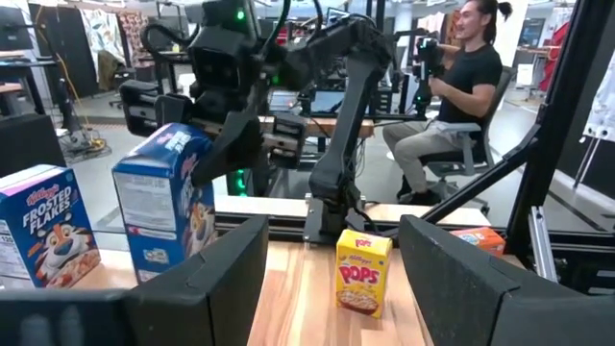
For a student exercise: find the displacement, in the gripper frame, from the fingertips to the orange box at 481,236. Measure in centimetres. Round it.
Answer: Right by 24 centimetres / down by 19 centimetres / forward by 31 centimetres.
For a student exercise: find the displacement, in the gripper frame, from the fingertips to the yellow box at 363,249. Measure in centimetres. Round it.
Answer: Right by 7 centimetres / down by 19 centimetres / forward by 28 centimetres.
gripper axis vs the blue cereal box at 167,207: inside 5 centimetres?
Answer: Nope.
Along the approach vector, what's the offset from the TCP to the blue cereal box at 167,207 in centimetres? Round it.
Answer: 9 centimetres.
